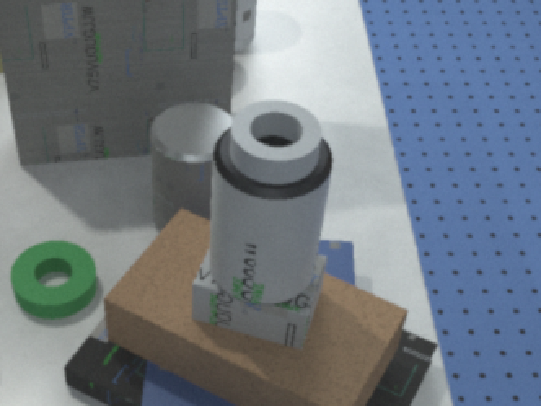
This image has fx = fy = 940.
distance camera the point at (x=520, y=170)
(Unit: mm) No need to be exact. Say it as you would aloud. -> one thousand nine hundred sixteen millimetres
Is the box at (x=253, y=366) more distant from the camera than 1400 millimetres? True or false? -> false
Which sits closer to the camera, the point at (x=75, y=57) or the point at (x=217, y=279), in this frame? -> the point at (x=217, y=279)
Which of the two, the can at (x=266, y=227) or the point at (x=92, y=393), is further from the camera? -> the point at (x=92, y=393)
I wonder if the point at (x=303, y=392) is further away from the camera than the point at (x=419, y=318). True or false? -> false
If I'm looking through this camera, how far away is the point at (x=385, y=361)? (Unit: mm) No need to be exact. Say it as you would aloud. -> six hundred ninety-four millimetres
